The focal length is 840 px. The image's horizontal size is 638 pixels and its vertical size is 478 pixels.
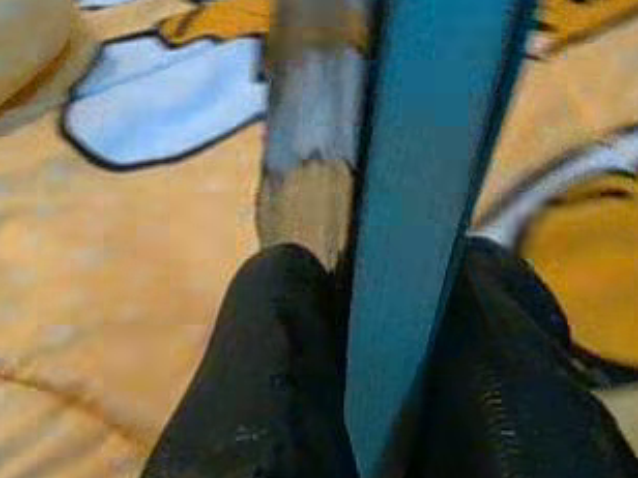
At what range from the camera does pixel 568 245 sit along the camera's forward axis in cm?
29.5

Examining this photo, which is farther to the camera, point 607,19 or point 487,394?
point 607,19

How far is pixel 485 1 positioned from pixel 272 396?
0.03 meters

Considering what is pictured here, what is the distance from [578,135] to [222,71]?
0.19 metres

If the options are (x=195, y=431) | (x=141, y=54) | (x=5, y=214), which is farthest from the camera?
(x=141, y=54)

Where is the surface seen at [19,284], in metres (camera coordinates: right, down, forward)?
(-0.119, 0.018, 0.332)

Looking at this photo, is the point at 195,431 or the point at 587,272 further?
the point at 587,272

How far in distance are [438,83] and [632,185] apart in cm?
27.1

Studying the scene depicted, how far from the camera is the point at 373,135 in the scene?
0.211ft

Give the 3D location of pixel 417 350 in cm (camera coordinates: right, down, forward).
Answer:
(0.8, 1.0, 7.3)

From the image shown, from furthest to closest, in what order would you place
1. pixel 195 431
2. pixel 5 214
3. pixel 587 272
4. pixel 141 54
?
1. pixel 141 54
2. pixel 5 214
3. pixel 587 272
4. pixel 195 431

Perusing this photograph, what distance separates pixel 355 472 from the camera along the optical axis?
0.07 metres

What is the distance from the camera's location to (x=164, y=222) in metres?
0.35

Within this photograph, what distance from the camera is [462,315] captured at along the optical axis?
0.246ft

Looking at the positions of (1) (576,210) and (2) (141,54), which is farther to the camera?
(2) (141,54)

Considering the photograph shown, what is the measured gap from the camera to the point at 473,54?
0.205 ft

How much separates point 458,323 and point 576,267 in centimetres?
22.5

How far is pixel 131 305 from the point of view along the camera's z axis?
0.31 metres

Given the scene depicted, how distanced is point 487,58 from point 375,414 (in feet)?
0.11

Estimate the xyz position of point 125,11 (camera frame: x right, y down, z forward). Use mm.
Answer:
(-120, -141, 514)

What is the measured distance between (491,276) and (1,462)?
24.0 centimetres

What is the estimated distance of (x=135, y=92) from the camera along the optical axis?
0.44 meters

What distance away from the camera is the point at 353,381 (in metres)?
0.07
